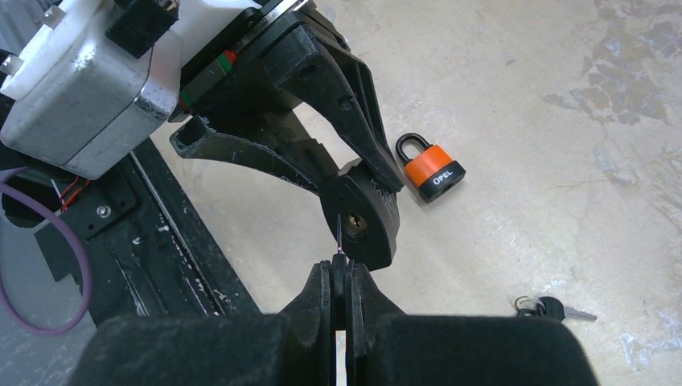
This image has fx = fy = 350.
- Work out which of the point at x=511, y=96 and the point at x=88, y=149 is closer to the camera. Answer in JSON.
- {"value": "point at x=88, y=149"}
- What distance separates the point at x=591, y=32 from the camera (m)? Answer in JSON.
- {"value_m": 0.379}
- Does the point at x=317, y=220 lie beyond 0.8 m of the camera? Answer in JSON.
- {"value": false}
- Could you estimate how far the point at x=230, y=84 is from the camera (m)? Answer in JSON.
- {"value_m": 0.139}
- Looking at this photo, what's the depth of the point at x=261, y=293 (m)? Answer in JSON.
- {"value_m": 0.346}
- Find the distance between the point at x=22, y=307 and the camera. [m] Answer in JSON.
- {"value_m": 0.363}
